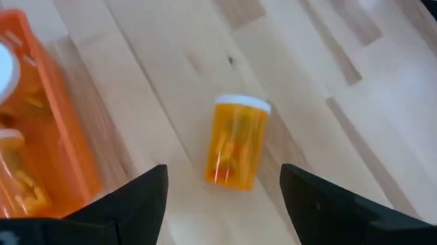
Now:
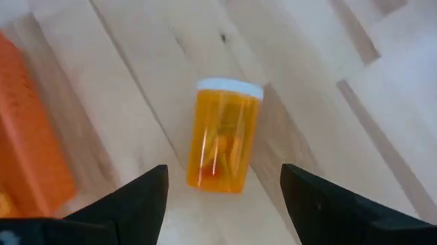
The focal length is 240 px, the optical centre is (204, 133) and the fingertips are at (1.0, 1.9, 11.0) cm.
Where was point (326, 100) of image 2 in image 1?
[317, 113]
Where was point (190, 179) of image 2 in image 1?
[207, 176]
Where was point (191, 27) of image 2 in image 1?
[203, 51]
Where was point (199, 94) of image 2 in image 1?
[217, 106]
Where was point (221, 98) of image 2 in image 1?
[235, 110]
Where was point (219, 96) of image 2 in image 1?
[234, 108]
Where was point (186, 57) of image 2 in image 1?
[198, 76]
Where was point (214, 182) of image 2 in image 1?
[227, 179]
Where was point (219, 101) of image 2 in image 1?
[234, 113]
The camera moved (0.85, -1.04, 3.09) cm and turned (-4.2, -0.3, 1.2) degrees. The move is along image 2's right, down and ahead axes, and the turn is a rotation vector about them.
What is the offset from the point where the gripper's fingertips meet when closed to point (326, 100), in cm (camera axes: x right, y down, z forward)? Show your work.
In image 1: (317, 113)
Lens distortion: small
With the camera's turn undone = (317, 113) rotated by (4.2, 0.3, -1.2) degrees = (319, 93)
Parallax in x = 319 - 326 = -7 px, too small to triangulate
Depth ~ 18.4 cm
Right of the camera = (x - centre x) * depth / focal length = (326 - 204) * 18.4 / 240 = 9.4 cm
Down from the camera = (y - centre y) * depth / focal length = (100 - 133) * 18.4 / 240 = -2.5 cm
Offset = (right, down, depth) - fingertips = (9.4, -2.5, 18.4) - (1.0, 1.9, 11.0) = (8.4, -4.4, 7.4) cm
If I closed now, would that point be between the fingertips? no
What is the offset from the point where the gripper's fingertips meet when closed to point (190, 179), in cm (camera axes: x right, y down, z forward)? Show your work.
In image 1: (207, 176)
Lens distortion: small
With the camera's turn undone = (207, 176) rotated by (4.2, 0.3, -1.2) degrees = (209, 158)
Parallax in y = 158 - 179 = -21 px
Pixels from centre = 158 - 133 = 25 px
Depth = (focal length * move down - pixels from centre * move ahead) / parallax = (240 * (-1.04) - 25 * 3.09) / (-21) = (-249.6 - 77.25) / (-21) = -326.85 / (-21) = 15.6 cm
Right of the camera = (x - centre x) * depth / focal length = (190 - 204) * 15.6 / 240 = -0.9 cm
Down from the camera = (y - centre y) * depth / focal length = (179 - 133) * 15.6 / 240 = 3.0 cm
Offset = (right, down, depth) - fingertips = (-0.9, 3.0, 15.6) - (1.0, 1.9, 11.0) = (-1.9, 1.1, 4.6) cm
If I closed now, would that point be between the fingertips? no
